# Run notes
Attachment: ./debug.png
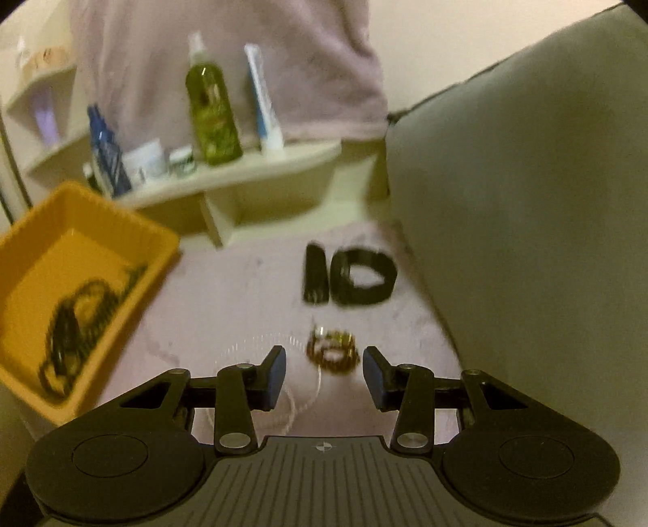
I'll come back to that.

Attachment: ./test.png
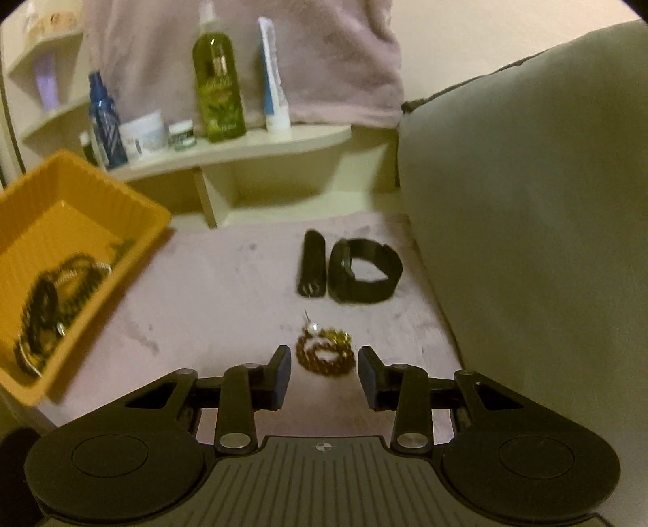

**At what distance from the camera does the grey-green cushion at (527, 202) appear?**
It's about 12.5 cm away.

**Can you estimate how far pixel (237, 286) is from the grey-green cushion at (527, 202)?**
It's about 22.9 cm.

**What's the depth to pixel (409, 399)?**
Looks like 7.2 cm.

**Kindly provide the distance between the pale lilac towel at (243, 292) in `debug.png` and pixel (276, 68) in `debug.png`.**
Roughly 26.8 cm.

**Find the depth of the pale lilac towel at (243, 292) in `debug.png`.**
Approximately 29.6 cm.

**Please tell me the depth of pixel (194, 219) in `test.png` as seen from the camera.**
38.0 cm.

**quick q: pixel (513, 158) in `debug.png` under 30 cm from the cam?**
yes

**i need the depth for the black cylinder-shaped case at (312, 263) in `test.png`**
Roughly 25.5 cm from the viewpoint.

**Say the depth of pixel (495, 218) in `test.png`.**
Roughly 14.9 cm from the viewpoint.

